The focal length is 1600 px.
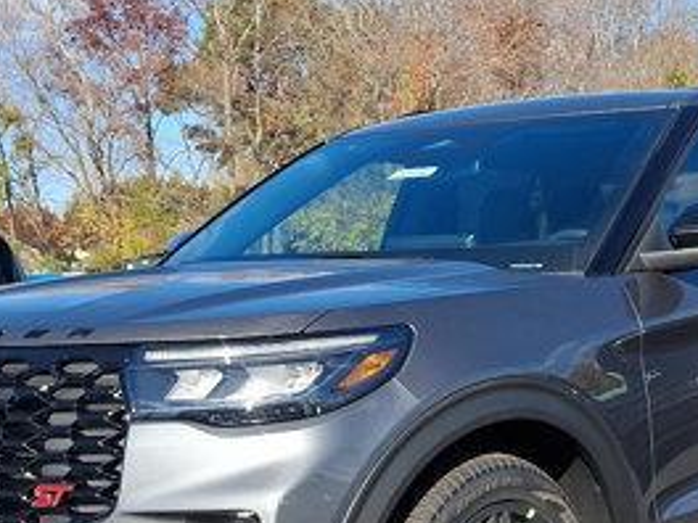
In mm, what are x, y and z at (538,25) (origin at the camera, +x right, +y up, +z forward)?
(4768, 5953, 40376)

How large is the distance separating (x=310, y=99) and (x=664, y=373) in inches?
1279

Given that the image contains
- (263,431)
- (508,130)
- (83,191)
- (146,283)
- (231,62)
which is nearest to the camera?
(263,431)

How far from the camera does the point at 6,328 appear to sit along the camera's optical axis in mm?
3761

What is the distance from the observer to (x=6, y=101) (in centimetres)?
4877

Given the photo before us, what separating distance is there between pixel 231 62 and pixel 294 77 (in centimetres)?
154

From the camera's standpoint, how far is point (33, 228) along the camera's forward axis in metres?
49.5

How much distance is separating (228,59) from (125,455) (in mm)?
32984

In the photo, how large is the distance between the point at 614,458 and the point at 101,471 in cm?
136

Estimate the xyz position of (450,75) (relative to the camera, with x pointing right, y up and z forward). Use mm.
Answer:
(2327, 4234, 36570)

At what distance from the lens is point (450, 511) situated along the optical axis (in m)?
3.70

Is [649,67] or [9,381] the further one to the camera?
[649,67]

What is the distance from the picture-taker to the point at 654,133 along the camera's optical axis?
15.6 ft

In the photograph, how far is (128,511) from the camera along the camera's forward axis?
3456 millimetres

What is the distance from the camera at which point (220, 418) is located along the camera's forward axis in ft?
11.4

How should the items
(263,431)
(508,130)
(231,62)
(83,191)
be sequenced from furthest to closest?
(83,191)
(231,62)
(508,130)
(263,431)

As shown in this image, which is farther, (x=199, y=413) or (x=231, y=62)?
(x=231, y=62)

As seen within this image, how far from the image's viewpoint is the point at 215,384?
351 centimetres

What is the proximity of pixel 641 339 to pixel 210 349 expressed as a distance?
1.29 metres

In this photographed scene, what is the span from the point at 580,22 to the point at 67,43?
44.1 ft

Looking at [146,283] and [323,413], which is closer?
[323,413]

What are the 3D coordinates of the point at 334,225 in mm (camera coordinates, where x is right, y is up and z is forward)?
(-45, 113, 5142)

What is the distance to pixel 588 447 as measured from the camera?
403 centimetres
